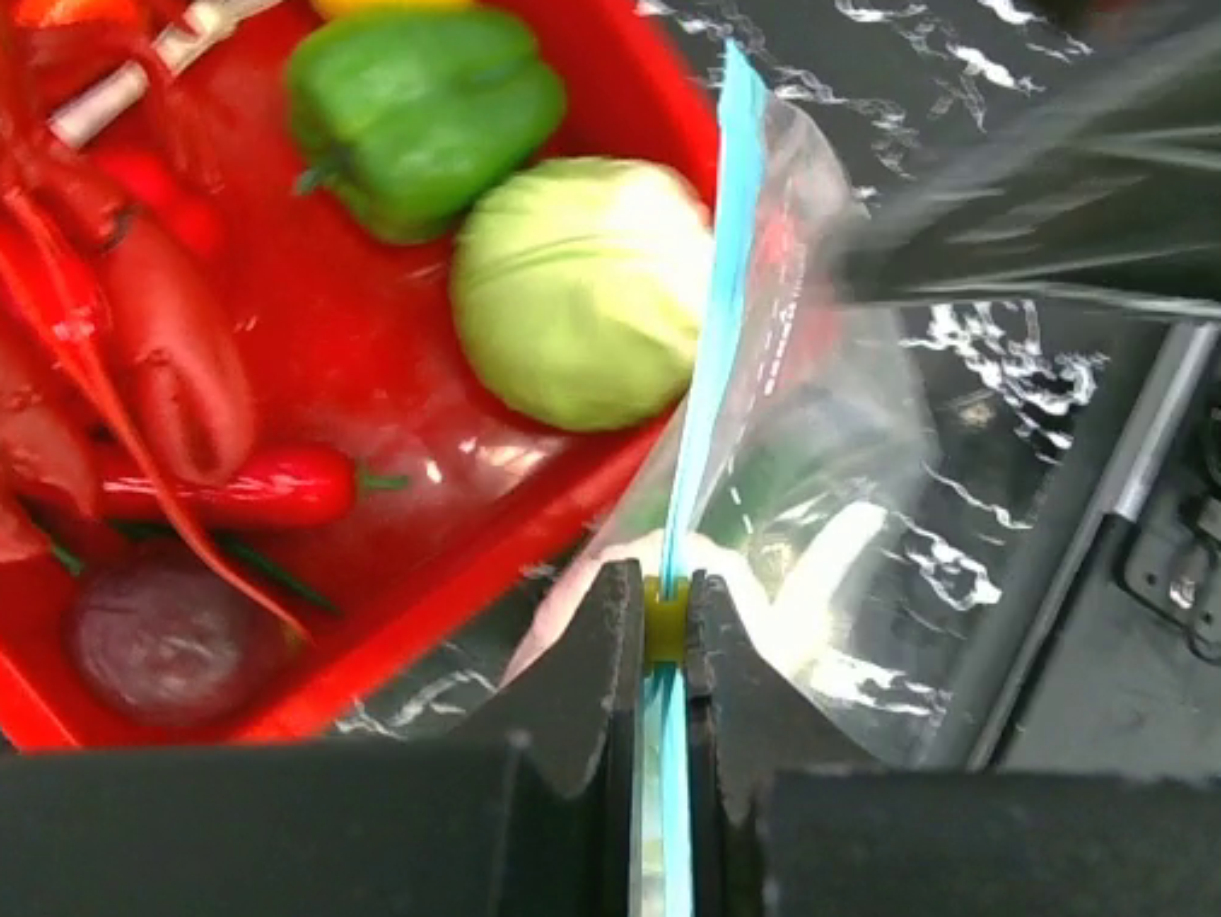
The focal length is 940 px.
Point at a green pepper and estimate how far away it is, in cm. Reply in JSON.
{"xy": [418, 107], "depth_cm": 30.8}
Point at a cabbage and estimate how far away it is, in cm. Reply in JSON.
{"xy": [577, 322], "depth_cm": 30.5}
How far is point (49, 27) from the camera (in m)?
0.295
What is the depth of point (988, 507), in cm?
44.8
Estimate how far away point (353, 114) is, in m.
0.302
